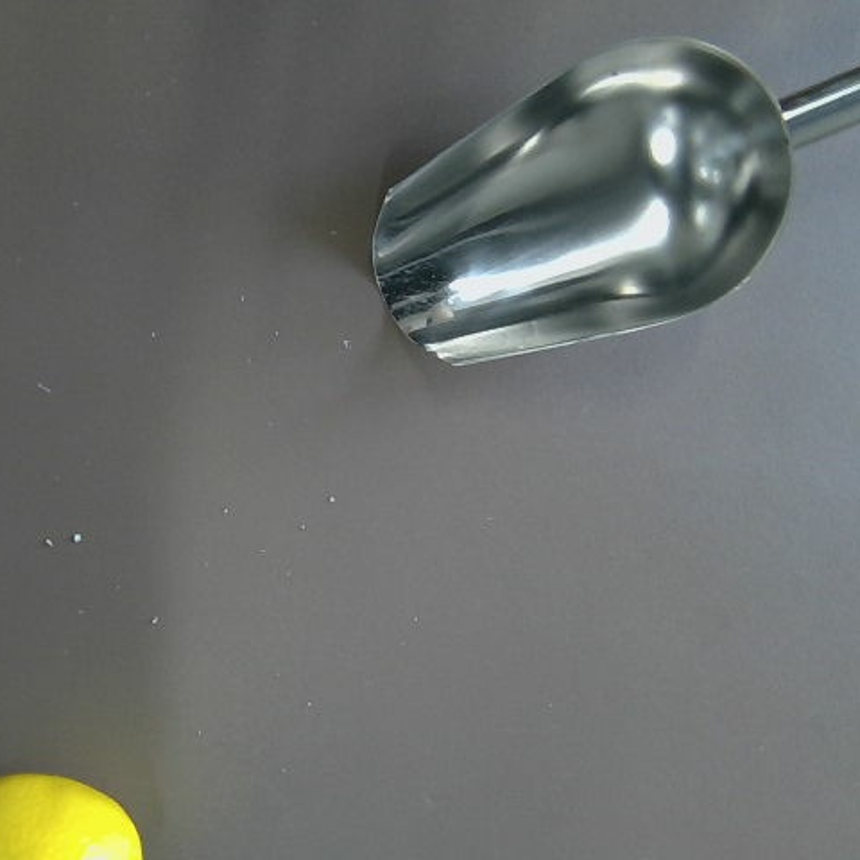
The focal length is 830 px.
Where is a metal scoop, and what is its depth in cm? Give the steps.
Position in the image: (584, 199)
Opposite edges: (605, 55), (708, 303)
Apparent size = √((708 - 605)² + (303 - 55)²) = 269 px
Real size ≈ 9.9 cm
Distance from the camera = focal length × real size / apparent size = 830 × 9.9 / 269 = 30.5 cm
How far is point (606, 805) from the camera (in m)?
0.365
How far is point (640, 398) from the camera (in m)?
0.344
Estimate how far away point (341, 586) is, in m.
0.344
